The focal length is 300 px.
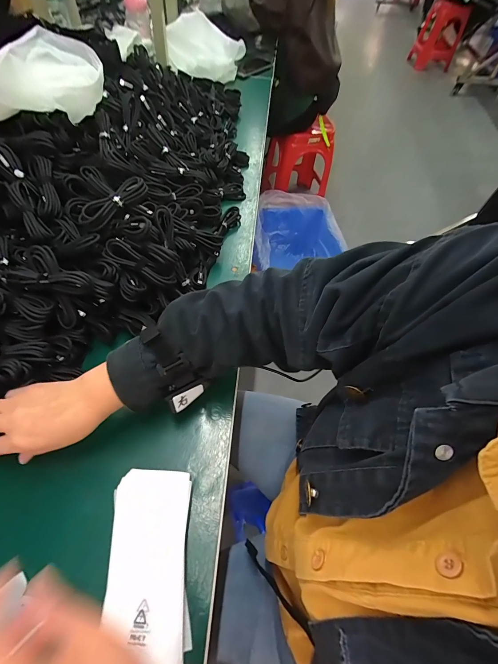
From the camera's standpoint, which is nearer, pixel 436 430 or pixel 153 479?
pixel 436 430

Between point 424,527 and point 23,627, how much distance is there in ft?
0.800

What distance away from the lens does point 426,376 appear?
20.7 cm

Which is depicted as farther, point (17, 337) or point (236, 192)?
point (236, 192)

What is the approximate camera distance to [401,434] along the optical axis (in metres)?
0.200

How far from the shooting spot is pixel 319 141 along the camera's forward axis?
1527 millimetres

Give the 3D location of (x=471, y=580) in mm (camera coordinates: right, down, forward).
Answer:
(104, 117, 136)

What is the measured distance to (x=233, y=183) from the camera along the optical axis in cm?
67.1

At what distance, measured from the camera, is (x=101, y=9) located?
1.246 meters

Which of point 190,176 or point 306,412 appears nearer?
point 306,412

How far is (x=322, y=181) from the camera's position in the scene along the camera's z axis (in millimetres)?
1922

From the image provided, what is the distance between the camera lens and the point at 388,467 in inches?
7.41

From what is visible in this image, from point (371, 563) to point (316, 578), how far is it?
48mm

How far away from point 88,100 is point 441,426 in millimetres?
635

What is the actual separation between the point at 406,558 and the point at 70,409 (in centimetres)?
31.2

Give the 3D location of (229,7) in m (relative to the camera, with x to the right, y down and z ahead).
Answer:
(-0.068, -1.055, 1.045)

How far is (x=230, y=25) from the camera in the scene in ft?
3.663

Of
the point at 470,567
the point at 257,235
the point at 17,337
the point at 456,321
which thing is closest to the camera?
the point at 470,567

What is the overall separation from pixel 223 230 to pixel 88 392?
0.398 m

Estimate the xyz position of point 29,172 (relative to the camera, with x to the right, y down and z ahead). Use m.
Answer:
(-0.346, -0.248, 0.467)

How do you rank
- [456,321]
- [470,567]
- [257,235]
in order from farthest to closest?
[257,235] → [456,321] → [470,567]

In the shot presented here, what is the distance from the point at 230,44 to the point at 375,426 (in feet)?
3.729

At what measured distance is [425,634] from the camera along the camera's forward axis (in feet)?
0.490
